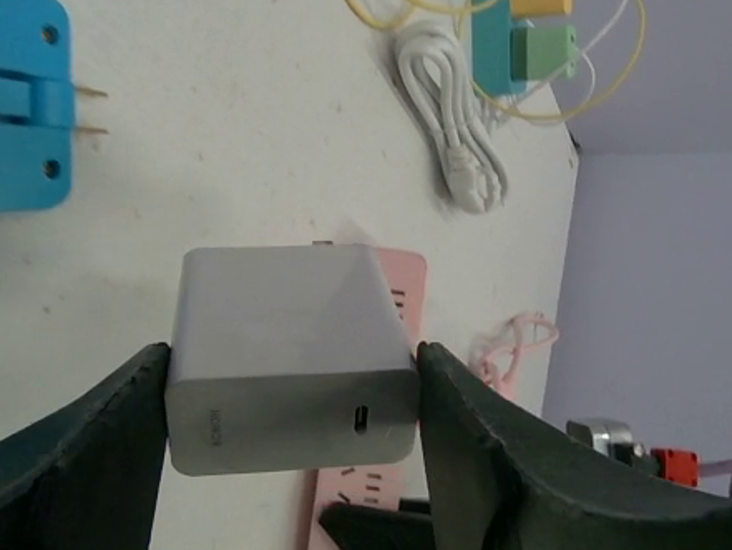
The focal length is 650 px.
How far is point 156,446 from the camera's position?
127 millimetres

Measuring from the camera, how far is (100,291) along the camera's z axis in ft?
0.742

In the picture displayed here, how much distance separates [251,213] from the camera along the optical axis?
0.295m

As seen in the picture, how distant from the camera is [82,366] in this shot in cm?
22.2

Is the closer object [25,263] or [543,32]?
[25,263]

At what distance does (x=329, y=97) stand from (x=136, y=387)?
0.257 meters

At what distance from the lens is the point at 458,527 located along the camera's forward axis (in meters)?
0.104

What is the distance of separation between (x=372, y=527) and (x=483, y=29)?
0.382 m

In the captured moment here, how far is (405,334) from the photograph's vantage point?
0.145 metres

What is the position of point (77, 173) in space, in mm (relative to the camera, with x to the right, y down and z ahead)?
(-98, -34, 213)

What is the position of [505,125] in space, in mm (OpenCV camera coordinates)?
(130, -141, 608)

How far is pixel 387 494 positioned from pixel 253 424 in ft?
0.761

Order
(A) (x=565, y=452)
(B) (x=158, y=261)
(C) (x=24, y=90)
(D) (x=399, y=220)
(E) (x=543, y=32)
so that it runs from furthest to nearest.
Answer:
(E) (x=543, y=32) > (D) (x=399, y=220) > (B) (x=158, y=261) > (C) (x=24, y=90) > (A) (x=565, y=452)

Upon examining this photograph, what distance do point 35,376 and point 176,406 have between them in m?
0.106

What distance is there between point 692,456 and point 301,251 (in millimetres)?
272

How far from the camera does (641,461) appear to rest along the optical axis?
1.124 feet

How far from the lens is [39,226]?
202mm

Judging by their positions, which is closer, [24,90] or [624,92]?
[24,90]

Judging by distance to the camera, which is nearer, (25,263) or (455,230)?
(25,263)

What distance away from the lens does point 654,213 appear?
2.941ft

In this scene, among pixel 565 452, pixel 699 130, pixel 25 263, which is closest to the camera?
pixel 565 452

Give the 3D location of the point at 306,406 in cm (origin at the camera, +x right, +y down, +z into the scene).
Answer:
(-1.2, 2.7, 13.3)

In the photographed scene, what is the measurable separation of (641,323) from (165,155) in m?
0.764
